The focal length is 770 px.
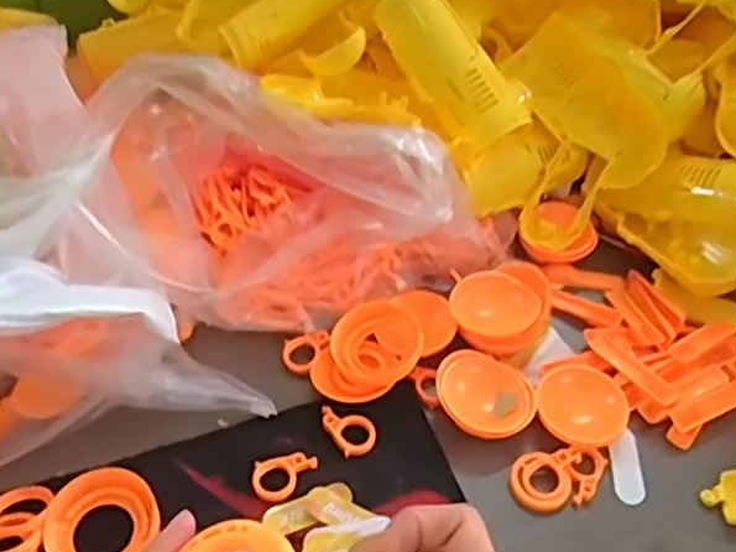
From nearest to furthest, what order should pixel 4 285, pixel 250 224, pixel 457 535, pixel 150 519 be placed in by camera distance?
pixel 457 535 → pixel 4 285 → pixel 150 519 → pixel 250 224

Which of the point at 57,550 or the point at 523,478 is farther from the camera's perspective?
the point at 523,478

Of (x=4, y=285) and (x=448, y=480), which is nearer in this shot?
(x=4, y=285)

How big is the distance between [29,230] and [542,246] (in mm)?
343

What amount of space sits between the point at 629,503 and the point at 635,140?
255mm

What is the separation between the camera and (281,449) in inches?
18.13

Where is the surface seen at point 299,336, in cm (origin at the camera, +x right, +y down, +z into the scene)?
(-4.5, 3.9, 50.8)

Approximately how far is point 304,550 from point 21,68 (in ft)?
1.155

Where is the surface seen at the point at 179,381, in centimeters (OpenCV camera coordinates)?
(-11.1, 6.2, 45.5)

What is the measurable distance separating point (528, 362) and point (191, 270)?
230mm

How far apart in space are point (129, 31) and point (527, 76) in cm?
29.9

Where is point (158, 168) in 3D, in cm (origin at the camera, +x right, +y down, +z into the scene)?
(-13.3, -6.8, 48.9)

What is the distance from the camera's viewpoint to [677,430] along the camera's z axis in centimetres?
47.7

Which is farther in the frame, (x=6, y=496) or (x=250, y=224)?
(x=250, y=224)

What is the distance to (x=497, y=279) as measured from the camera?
1.697 feet

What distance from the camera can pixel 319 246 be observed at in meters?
0.529

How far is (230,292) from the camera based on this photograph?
510 millimetres

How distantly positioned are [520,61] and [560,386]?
0.250m

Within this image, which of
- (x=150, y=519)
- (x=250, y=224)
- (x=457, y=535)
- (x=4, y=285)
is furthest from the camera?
(x=250, y=224)

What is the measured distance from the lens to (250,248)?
532mm

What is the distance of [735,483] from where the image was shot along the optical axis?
0.456 meters

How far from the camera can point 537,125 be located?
0.557m

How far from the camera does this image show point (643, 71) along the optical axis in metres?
0.548
